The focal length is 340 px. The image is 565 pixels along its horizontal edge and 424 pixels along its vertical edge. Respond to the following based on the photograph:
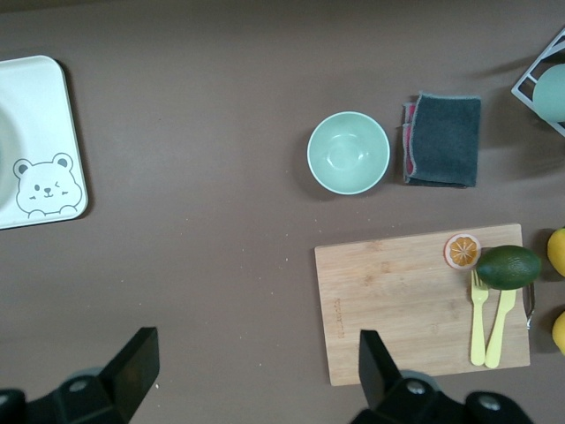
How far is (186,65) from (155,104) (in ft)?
0.27

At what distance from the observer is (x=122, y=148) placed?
0.57m

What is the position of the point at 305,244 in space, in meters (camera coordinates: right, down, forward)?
(0.033, 0.051, 0.567)

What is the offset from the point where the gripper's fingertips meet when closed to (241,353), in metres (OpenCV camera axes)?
(-0.064, 0.183, 0.425)

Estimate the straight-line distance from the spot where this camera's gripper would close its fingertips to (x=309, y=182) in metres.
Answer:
0.41

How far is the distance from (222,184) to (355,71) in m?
0.28

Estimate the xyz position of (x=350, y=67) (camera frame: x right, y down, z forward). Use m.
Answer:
(0.104, -0.232, 0.540)

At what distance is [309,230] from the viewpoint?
0.56 metres

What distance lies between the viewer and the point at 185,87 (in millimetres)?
553

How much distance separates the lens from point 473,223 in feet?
1.81

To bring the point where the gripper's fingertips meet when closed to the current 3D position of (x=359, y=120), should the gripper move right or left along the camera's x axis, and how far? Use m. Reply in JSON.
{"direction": "right", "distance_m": 0.121}

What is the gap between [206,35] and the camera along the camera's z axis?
0.55 metres

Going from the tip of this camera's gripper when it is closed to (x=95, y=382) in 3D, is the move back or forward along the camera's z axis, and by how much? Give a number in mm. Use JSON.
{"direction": "back", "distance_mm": 53}

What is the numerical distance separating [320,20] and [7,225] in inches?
24.68

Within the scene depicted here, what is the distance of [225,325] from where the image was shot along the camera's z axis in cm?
58.5

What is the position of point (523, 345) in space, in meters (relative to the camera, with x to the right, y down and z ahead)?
(0.393, 0.217, 0.556)

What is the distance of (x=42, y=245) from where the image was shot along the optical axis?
23.10 inches

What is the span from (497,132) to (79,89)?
0.68 m

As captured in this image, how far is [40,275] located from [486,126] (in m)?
0.79

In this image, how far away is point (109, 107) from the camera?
561 mm

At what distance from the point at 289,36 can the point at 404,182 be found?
29.5 centimetres

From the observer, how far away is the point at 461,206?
0.55 m

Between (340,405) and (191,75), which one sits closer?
(191,75)

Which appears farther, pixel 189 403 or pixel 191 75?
pixel 189 403
